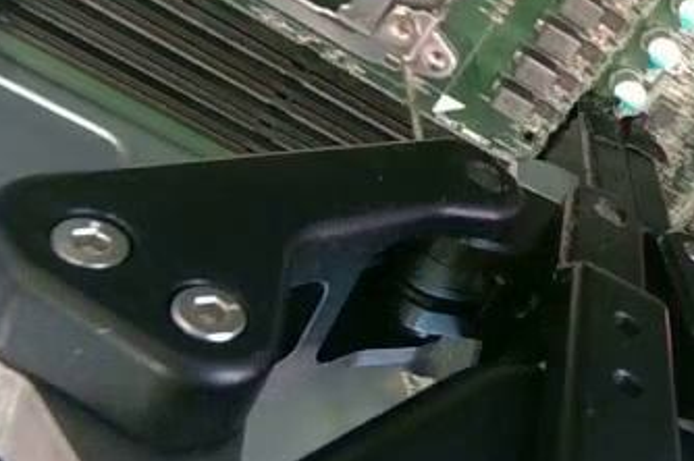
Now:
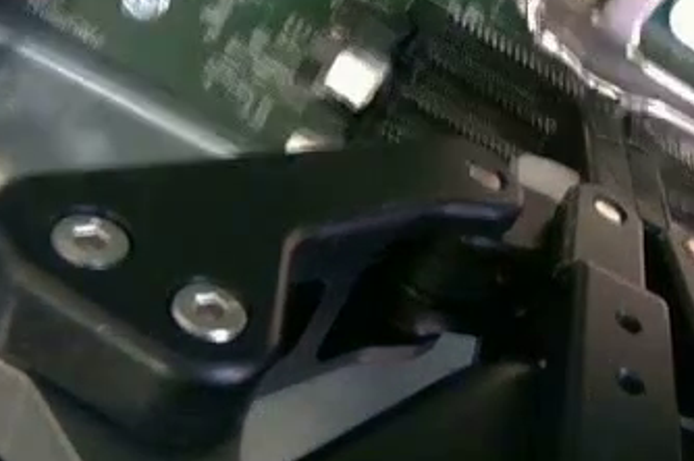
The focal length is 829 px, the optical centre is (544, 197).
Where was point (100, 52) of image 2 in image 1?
out of view
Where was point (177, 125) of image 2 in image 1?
out of view
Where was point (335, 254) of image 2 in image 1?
on the gripper
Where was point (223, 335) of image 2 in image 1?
on the gripper
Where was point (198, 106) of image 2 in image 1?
out of view
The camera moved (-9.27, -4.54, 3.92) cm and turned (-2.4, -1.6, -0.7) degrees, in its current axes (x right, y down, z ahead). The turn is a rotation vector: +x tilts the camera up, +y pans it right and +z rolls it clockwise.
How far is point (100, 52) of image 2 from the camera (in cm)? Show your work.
Match in image 1: out of view, so can't triangulate
Estimated depth ≈ 16.2 cm
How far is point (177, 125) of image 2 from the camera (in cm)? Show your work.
Match in image 1: out of view, so can't triangulate
Estimated depth ≈ 16.3 cm
